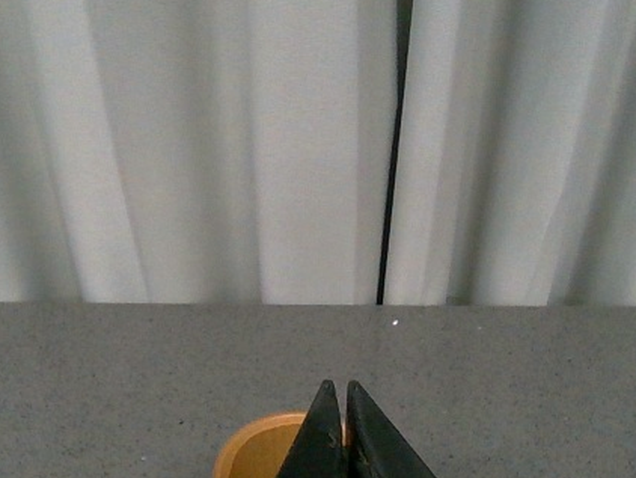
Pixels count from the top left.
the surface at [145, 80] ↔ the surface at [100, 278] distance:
230 millimetres.
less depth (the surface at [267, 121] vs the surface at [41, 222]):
The surface at [267, 121].
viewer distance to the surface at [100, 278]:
632 millimetres.
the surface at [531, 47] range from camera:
538 millimetres.
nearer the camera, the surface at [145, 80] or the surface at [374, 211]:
The surface at [145, 80].
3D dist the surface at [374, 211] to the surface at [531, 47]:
199 millimetres.
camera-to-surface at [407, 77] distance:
536 millimetres.
